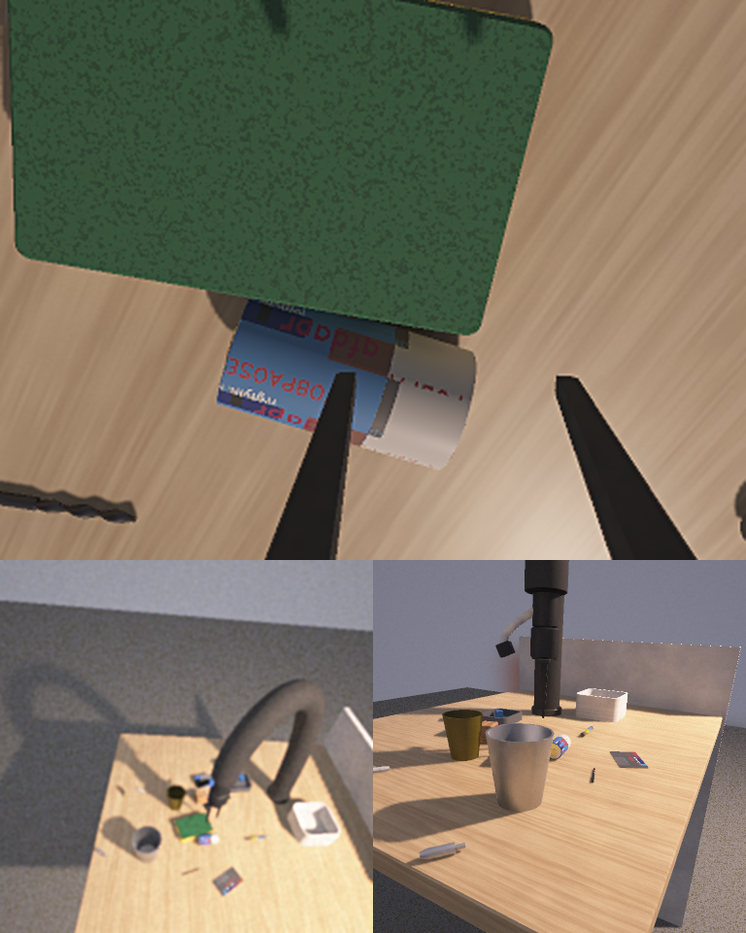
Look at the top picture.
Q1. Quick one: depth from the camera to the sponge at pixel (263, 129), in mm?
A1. 156

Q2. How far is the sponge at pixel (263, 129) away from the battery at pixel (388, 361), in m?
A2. 0.063

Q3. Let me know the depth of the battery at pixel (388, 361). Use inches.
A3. 6.9

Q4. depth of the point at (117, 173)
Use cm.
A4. 16.2

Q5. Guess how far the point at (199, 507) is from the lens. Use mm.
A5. 231

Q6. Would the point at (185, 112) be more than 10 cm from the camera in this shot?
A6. yes

